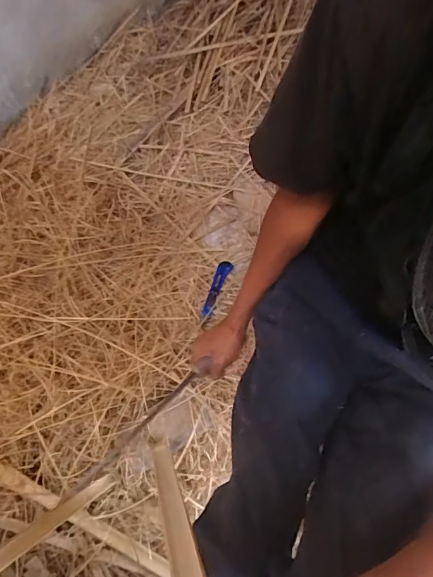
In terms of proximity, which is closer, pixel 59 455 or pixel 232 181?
pixel 59 455

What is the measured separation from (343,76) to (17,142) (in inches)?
40.03

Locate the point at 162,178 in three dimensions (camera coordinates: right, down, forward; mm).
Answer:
(-137, -278, 1029)

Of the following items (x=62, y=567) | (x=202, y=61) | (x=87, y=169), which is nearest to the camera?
(x=62, y=567)

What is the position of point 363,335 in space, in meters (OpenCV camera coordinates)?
(0.184, 0.059, 0.512)

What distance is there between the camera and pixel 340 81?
0.935 feet

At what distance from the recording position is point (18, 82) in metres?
1.050

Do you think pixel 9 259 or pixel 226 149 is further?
pixel 226 149

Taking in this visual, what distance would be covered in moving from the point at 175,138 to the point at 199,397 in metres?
0.673

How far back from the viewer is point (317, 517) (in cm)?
43.4

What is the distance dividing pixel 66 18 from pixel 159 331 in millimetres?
826

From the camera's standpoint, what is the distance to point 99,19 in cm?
107.8

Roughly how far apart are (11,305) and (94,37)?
2.565 ft

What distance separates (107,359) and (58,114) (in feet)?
2.292

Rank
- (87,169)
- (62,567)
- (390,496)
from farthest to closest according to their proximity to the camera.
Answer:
(87,169), (62,567), (390,496)

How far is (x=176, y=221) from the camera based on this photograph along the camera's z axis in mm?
997

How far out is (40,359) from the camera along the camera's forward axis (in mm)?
821

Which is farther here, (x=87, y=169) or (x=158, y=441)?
(x=87, y=169)

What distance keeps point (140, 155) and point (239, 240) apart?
13.47 inches

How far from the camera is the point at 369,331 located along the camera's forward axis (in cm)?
51.0

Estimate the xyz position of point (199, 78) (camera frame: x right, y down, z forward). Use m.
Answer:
(-0.046, -0.562, 1.085)

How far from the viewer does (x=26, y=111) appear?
1093 mm

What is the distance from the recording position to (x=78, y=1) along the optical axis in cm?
102.1
